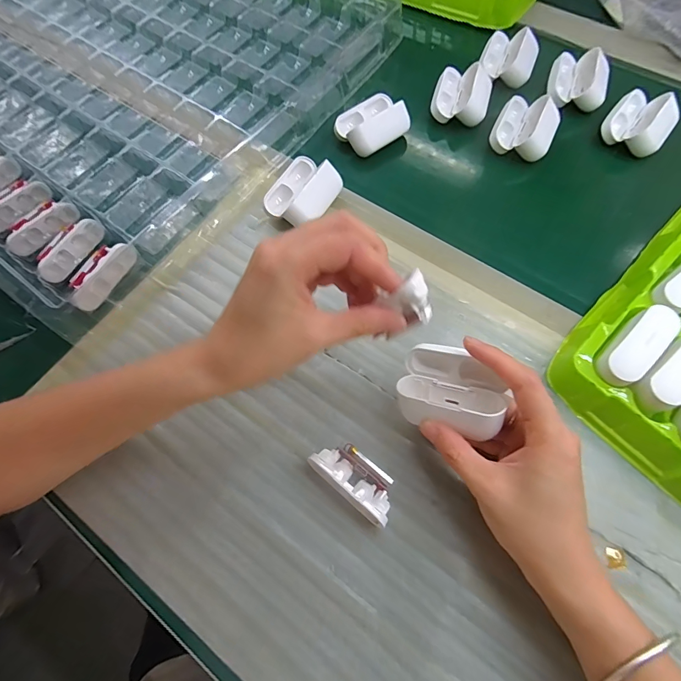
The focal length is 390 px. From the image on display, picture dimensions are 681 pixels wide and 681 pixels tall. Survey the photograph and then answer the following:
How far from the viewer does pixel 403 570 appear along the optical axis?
0.236 meters

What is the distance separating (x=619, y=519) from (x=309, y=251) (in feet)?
0.838

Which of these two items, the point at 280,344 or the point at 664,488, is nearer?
the point at 280,344

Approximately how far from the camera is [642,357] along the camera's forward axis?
24.4cm

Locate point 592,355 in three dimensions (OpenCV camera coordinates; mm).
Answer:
(169, 10, 259)

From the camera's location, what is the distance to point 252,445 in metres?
0.274

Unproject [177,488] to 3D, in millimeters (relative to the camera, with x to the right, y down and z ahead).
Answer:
(-112, 102, 265)

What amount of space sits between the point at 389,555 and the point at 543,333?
0.641ft

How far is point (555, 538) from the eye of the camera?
19.8 cm

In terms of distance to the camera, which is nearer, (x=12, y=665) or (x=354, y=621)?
(x=354, y=621)

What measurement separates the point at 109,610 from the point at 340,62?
1253 mm

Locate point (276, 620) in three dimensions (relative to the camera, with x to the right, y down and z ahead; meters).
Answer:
(-0.039, 0.170, 0.235)

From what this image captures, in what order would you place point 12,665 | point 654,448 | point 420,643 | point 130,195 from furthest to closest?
point 12,665, point 130,195, point 654,448, point 420,643

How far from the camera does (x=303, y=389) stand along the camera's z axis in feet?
0.946

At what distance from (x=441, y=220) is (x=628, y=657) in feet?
1.084

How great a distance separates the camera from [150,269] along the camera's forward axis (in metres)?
0.337

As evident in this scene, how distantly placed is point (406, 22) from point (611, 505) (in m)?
0.553

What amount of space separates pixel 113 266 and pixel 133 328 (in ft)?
0.178

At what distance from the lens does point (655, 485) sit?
0.830ft

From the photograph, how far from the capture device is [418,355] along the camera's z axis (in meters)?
0.257

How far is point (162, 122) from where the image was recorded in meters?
0.408

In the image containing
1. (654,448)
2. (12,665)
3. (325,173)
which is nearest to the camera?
(654,448)

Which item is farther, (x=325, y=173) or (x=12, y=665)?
(x=12, y=665)
